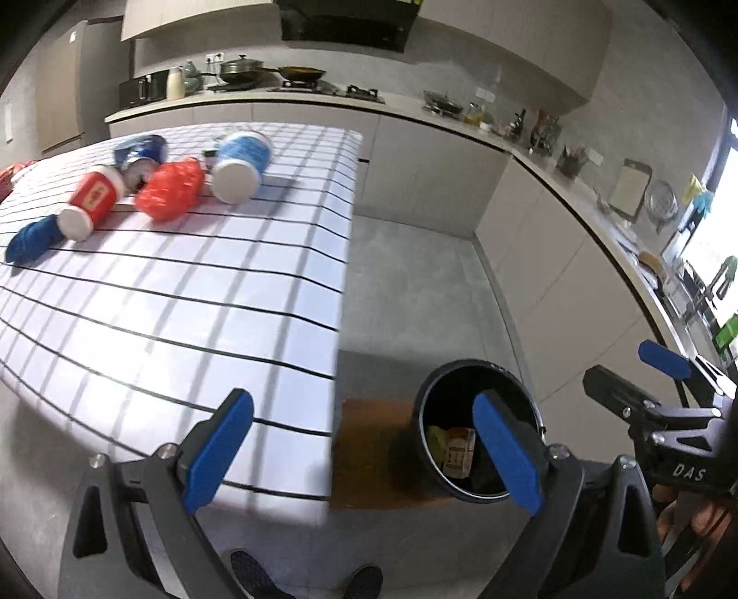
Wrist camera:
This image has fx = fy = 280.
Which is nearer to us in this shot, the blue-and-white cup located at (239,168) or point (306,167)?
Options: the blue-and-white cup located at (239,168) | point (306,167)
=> the blue-and-white cup located at (239,168)
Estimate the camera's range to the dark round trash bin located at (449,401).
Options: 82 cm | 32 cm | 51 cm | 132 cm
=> 51 cm
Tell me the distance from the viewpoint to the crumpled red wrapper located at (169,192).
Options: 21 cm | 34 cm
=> 21 cm
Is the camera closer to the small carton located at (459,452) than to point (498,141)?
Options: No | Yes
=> Yes
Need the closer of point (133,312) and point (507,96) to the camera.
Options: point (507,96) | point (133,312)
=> point (133,312)
